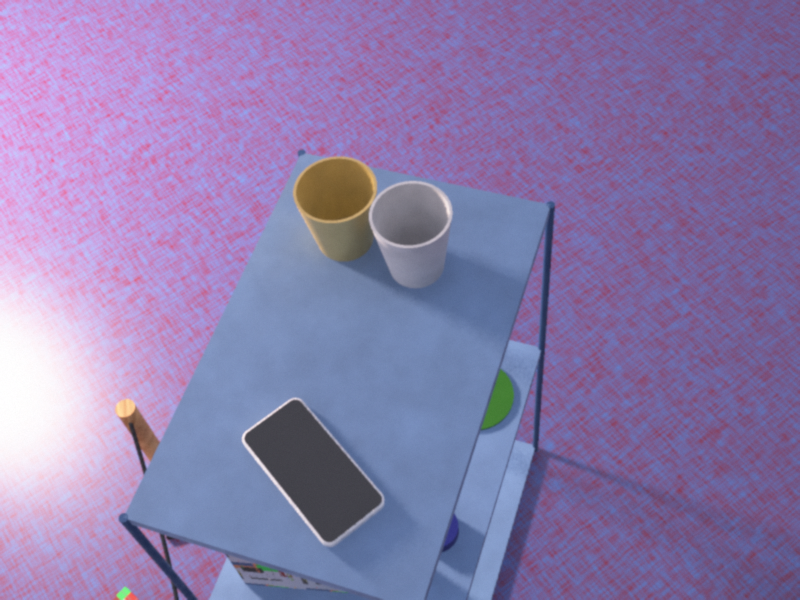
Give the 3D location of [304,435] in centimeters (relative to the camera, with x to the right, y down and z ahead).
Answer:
(-9.2, 13.1, 100.7)

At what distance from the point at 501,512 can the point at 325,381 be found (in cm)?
66.3

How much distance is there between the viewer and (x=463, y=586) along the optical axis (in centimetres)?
124.1

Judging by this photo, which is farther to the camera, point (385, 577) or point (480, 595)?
point (480, 595)

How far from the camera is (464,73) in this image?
2.142m

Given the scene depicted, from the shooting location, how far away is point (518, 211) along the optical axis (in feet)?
3.739

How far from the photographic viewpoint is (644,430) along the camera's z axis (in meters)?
1.686

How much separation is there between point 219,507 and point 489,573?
2.271 feet

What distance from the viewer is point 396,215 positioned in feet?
3.558

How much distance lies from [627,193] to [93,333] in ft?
3.318

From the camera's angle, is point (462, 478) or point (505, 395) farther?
point (505, 395)

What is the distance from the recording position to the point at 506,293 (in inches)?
42.69

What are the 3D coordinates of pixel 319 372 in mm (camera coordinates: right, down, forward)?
(-81, 73, 1052)

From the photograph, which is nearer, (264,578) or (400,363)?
(400,363)

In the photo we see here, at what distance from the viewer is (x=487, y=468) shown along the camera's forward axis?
4.329ft

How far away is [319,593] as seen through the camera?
4.105 ft

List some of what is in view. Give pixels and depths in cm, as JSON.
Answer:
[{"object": "cup", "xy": [337, 200], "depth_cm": 113.1}]

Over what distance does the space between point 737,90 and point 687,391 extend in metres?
0.686
